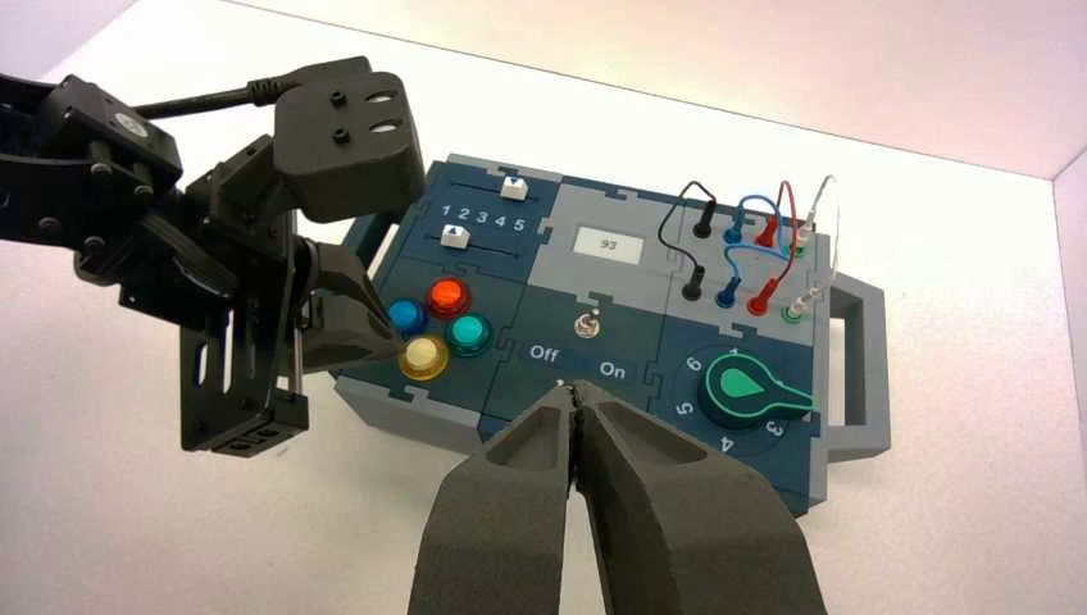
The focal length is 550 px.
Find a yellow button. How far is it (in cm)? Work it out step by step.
Position in the image: (424, 359)
Endpoints: (423, 336), (423, 379)
Size in the image = 379 - 336 = 43 px
Physical size: about 2.9 cm
Depth = focal length * physical size / size in the image = 550 * 2.9 / 43 = 37.1 cm
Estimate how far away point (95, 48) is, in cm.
69.4
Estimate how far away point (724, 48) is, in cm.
55.2
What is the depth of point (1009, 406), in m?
0.428
